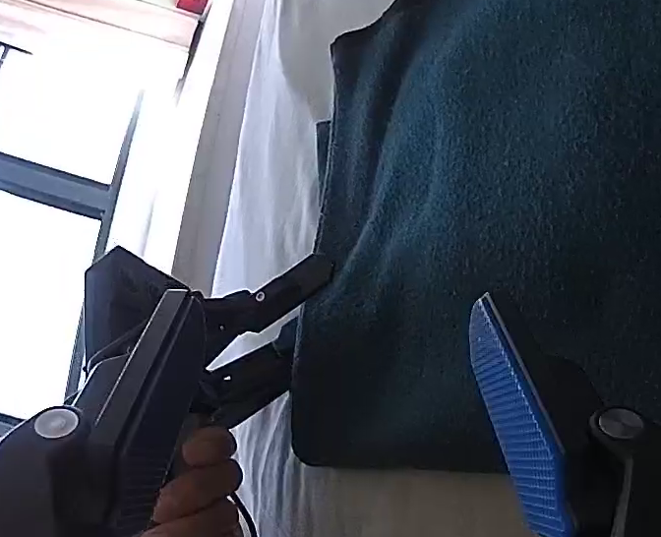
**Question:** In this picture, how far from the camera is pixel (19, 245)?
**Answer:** Around 84 in.

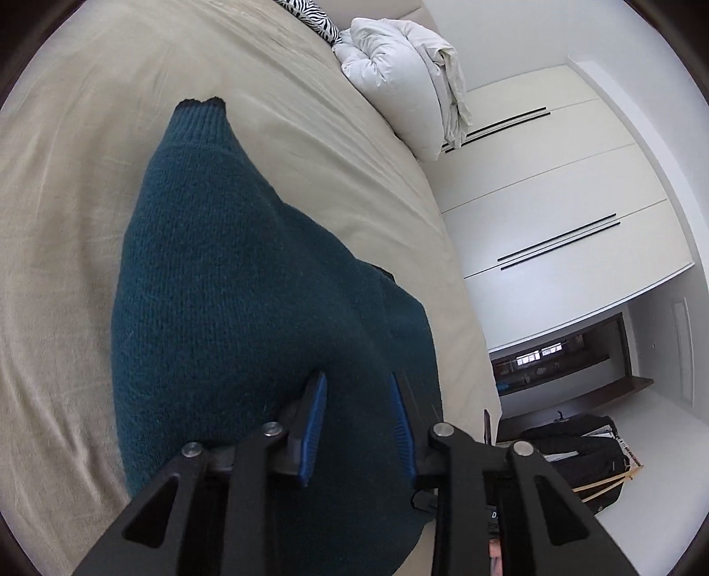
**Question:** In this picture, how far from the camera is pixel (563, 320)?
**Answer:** Around 57 in.

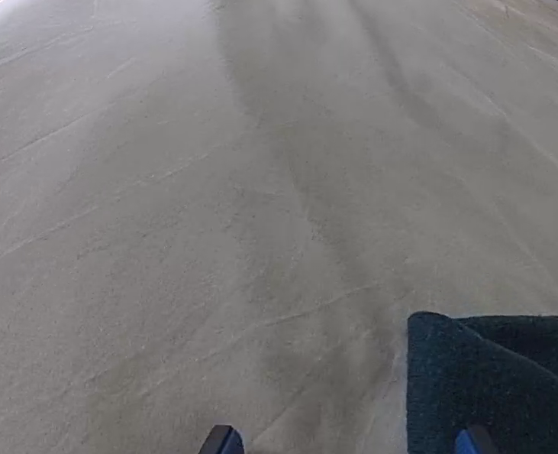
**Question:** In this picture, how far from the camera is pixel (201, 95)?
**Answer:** Around 9 in.

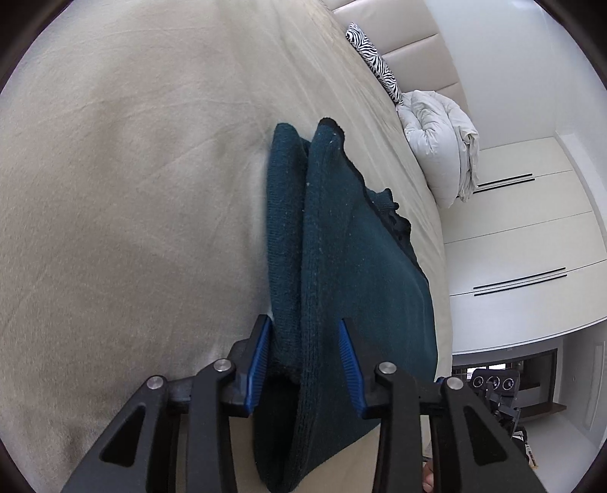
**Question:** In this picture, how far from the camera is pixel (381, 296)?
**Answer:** Around 9 in.

